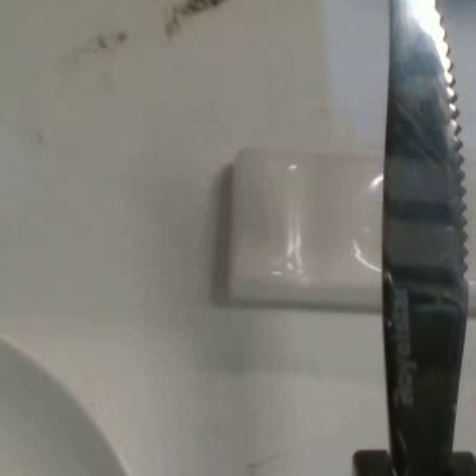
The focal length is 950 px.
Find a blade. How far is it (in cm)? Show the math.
Location: (423, 178)
Edges: (383, 247), (463, 246)
Span in pixels = √((463 − 383)² + (247 − 246)²) = 80 px
True span ≈ 1.4 cm
Distance from the camera = focal length × true span ÷ span in pixels = 950 × 1.4 ÷ 80 = 16.6 cm
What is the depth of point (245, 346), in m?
0.292
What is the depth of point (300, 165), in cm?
28.1
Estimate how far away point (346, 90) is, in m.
0.301
